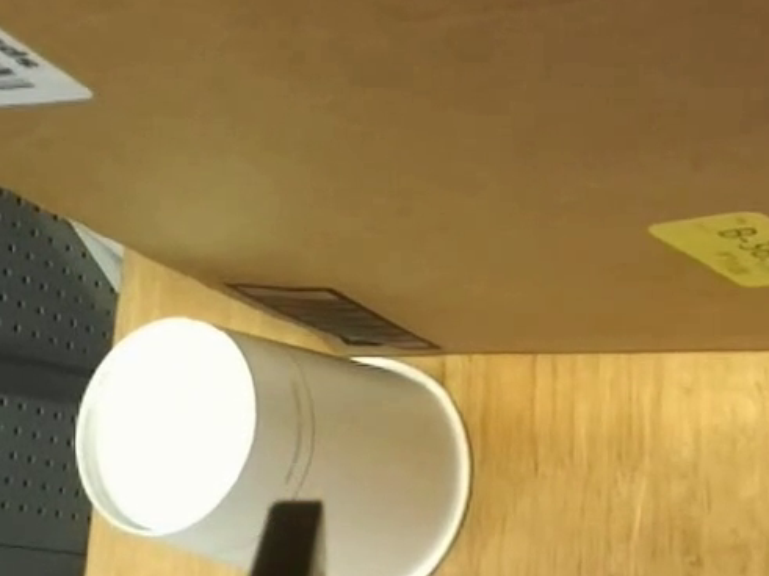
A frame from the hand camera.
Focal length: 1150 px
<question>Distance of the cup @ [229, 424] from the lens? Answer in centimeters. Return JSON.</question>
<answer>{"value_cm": 29.6}</answer>
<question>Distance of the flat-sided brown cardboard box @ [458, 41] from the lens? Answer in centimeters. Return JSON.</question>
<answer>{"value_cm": 16.8}</answer>
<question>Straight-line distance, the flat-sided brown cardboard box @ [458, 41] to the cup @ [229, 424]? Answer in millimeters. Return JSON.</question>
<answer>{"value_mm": 152}</answer>
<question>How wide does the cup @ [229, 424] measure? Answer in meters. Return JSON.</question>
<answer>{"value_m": 0.064}</answer>
